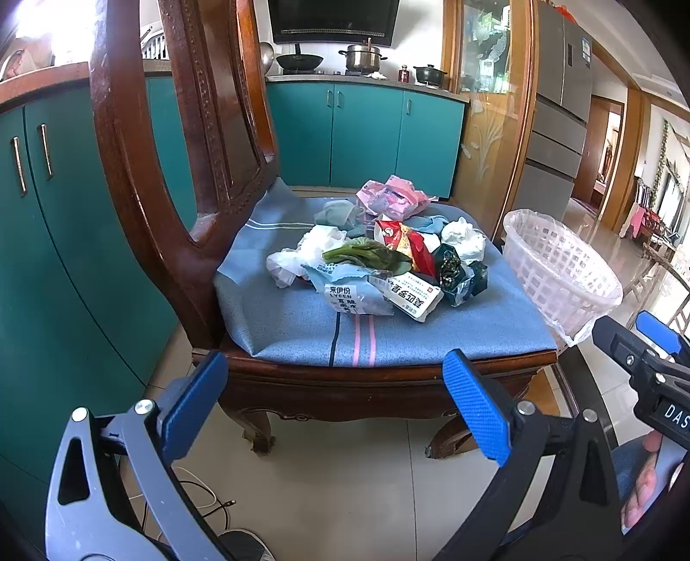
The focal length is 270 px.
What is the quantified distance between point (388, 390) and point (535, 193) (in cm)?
195.0

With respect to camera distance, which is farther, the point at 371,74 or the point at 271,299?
the point at 371,74

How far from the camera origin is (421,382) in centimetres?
23.4

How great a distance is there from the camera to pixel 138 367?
0.506 meters

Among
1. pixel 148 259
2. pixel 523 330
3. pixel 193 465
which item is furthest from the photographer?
pixel 193 465

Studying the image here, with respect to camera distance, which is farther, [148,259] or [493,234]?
[493,234]

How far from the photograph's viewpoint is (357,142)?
1485 millimetres

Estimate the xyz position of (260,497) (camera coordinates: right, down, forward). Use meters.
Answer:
(-0.157, 0.471, 0.407)

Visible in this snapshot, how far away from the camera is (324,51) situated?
1.366m

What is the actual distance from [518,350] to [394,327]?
144 millimetres

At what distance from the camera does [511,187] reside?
1011 mm

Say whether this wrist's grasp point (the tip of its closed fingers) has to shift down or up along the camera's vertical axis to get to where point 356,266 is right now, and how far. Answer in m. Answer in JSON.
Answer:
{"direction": "up", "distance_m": 0.046}

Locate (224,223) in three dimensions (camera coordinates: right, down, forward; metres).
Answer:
(-0.118, -0.059, 0.265)

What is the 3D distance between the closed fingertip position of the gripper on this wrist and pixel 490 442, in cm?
8.7

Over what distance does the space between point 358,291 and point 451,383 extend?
0.430 ft

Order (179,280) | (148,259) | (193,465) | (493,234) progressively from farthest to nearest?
1. (493,234)
2. (193,465)
3. (179,280)
4. (148,259)

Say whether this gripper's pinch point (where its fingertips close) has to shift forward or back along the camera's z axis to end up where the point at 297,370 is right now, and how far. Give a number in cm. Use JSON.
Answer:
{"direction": "forward", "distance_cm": 9.3}

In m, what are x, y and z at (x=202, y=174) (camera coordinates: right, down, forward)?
(-0.138, -0.108, 0.237)

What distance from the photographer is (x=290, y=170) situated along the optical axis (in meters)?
1.603

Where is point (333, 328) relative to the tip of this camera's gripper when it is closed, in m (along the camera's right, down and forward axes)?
(-0.001, 0.016, 0.136)

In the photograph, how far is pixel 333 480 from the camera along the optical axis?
457 millimetres

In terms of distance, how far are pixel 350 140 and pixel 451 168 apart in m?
0.701

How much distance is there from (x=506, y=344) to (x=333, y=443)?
46.9cm

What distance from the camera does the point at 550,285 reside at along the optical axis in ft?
0.955

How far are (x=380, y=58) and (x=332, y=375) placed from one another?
195.8 cm

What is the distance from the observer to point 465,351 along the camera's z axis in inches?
9.00

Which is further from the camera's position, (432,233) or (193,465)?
(193,465)
